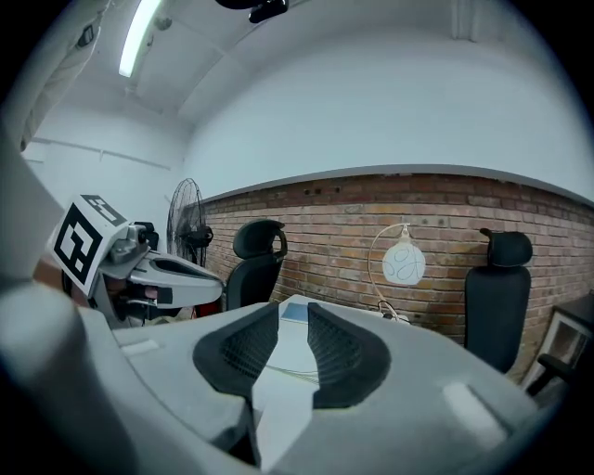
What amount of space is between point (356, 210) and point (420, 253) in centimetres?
42.6

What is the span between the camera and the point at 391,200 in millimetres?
617

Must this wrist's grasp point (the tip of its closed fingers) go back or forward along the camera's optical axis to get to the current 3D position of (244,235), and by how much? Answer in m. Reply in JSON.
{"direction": "forward", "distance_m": 0.402}

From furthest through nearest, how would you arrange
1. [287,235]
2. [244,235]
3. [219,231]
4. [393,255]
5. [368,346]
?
[219,231] > [287,235] > [244,235] > [393,255] > [368,346]

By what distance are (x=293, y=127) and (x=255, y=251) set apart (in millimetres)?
789

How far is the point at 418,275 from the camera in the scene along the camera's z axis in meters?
0.32

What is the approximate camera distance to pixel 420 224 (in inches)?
21.32

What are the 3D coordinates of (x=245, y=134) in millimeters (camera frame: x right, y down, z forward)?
(-426, -865, 1017)

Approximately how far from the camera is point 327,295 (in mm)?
758

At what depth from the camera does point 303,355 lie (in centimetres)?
33.5

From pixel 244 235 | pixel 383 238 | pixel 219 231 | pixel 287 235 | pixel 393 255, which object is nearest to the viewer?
pixel 393 255

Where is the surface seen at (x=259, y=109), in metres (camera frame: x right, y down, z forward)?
(-0.311, -1.090, 0.957)

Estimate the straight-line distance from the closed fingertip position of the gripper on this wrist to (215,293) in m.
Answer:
0.09

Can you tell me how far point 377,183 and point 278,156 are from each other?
59.7cm

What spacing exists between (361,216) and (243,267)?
1.992 feet

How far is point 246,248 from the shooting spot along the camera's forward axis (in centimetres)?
51.4

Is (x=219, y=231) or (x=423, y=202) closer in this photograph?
(x=423, y=202)

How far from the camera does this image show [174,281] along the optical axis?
10.9cm

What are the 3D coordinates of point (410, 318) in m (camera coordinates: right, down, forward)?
(0.572, 0.414, 0.526)

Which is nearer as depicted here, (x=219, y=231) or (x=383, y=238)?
(x=383, y=238)

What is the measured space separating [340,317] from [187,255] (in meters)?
1.13

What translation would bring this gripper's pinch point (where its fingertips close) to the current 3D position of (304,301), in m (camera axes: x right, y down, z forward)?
(0.056, 0.297, 0.593)

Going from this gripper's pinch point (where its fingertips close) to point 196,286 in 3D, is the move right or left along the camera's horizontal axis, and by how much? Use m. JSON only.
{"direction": "left", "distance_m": 0.095}

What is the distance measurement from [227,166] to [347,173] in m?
1.02

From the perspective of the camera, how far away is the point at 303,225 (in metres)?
0.86

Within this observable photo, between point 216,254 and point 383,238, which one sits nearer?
point 383,238

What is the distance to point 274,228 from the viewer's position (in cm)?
61.1
